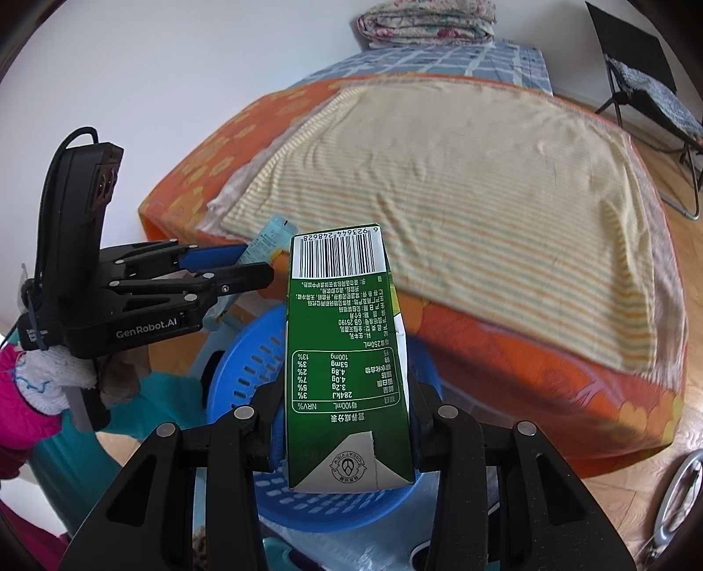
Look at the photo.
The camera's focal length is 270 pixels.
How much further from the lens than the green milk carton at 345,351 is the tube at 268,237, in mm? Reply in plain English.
Along the depth axis, the tube at 268,237 lies beyond the green milk carton at 345,351 by 100 mm.
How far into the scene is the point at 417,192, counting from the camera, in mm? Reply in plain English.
In camera coordinates, the point at 417,192 has a depth of 257 mm.
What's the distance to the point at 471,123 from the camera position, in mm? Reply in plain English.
The depth of the point at 471,123 is 305 mm.
